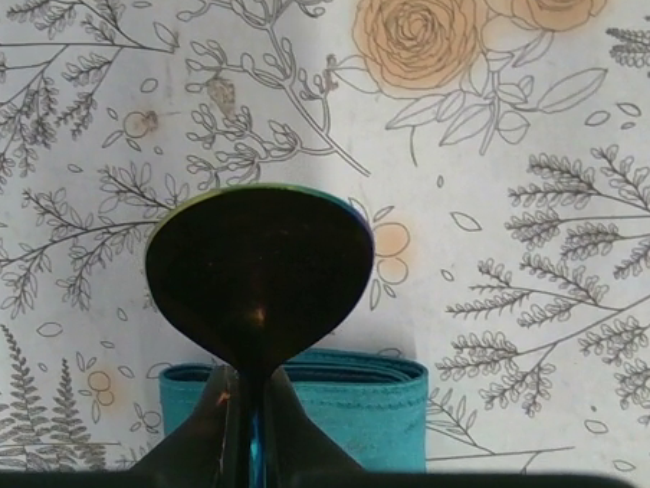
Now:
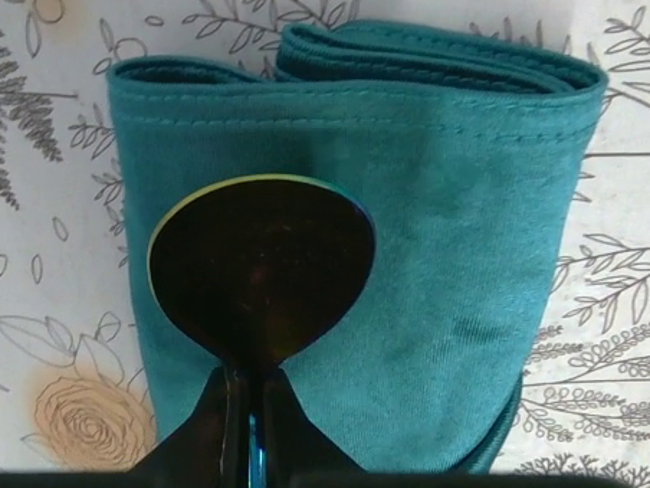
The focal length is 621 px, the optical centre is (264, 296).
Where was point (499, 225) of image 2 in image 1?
out of view
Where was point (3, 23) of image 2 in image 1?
[79, 406]
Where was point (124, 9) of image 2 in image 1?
[148, 396]
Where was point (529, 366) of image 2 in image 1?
out of view
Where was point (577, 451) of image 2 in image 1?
out of view
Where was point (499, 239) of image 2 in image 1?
out of view
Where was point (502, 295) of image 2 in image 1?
out of view
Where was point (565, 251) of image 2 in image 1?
out of view
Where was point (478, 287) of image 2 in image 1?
out of view
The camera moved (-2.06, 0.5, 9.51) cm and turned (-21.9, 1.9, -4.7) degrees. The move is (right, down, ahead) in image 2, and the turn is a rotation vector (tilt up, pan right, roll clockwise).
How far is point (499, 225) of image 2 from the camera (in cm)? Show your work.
Same point in image 1: out of view, so can't triangulate
Depth by eye ≈ 11.1 cm
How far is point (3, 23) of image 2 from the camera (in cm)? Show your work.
Same point in image 1: (79, 406)
Lens distortion: small
With the camera's turn undone = (79, 406) rotated by (21.9, -1.9, 4.7) degrees = (55, 149)
Parallax in y = 149 - 23 = 126 px
Pixels from centre = 149 - 296 = -147 px
Depth = (focal length · move down - pixels from centre · move ahead) / parallax = (621 · 0.5 - (-147) · 9.51) / 126 = (310.5 - (-1397.97)) / 126 = 1708.47 / 126 = 13.6 cm
